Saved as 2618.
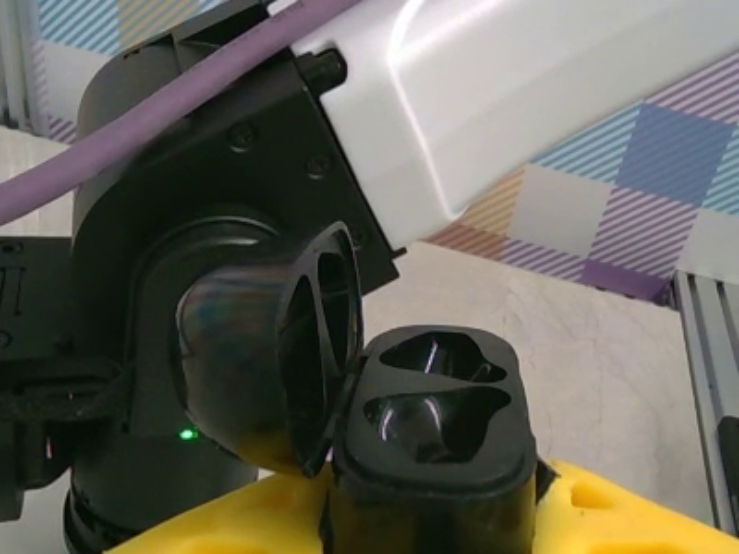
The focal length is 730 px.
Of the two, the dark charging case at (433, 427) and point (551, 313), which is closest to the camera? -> dark charging case at (433, 427)
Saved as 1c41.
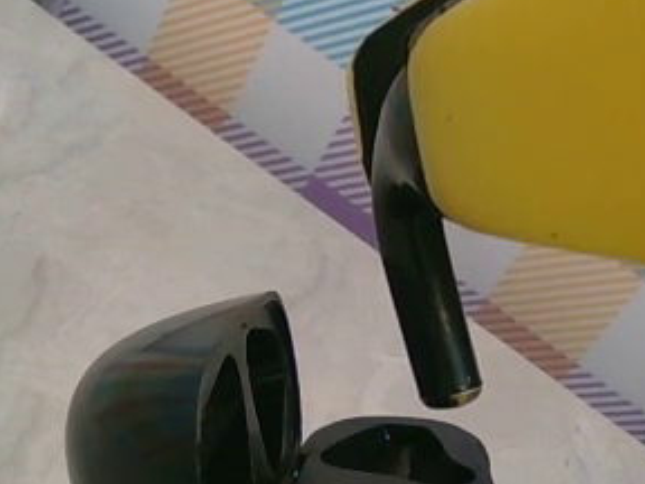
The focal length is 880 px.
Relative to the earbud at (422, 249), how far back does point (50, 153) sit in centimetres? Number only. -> 46
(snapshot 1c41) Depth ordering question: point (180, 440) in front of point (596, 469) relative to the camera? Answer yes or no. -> yes
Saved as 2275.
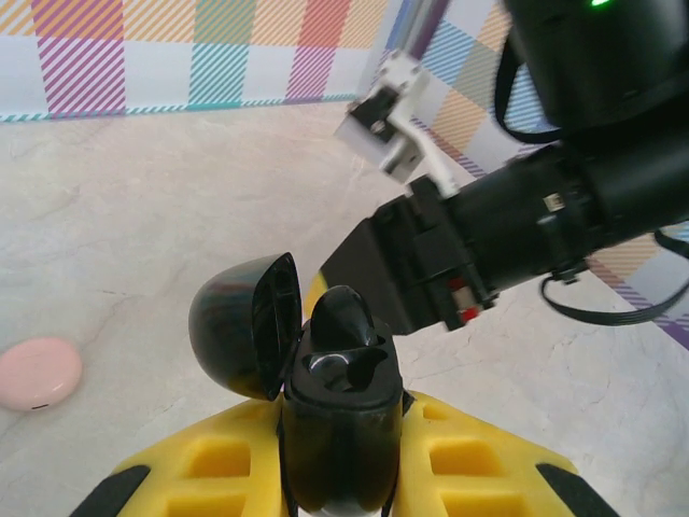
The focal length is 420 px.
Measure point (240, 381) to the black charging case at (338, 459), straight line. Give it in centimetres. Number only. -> 2
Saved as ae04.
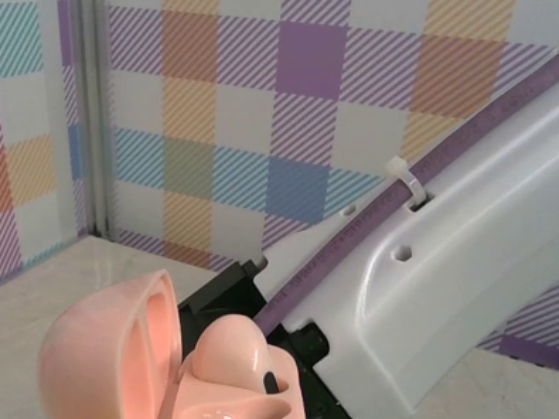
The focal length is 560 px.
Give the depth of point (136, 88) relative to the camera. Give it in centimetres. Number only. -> 84
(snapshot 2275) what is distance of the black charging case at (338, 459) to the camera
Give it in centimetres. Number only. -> 6
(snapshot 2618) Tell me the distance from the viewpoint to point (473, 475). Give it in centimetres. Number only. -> 6
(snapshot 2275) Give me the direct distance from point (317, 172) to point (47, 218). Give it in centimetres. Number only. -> 32
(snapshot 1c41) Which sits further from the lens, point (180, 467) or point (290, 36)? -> point (290, 36)
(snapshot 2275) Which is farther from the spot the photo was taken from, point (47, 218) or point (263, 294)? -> point (47, 218)
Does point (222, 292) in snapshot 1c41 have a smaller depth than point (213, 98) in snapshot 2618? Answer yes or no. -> no
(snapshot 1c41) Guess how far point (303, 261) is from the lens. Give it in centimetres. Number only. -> 59
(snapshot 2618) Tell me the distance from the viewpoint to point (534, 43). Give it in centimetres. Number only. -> 16
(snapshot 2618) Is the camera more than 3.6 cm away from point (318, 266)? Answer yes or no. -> yes
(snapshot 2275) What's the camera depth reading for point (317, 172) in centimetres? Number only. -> 57
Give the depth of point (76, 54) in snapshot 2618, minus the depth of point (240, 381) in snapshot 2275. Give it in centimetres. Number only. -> 72
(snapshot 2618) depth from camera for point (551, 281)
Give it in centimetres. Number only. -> 68
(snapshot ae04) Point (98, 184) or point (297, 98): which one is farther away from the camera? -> point (98, 184)
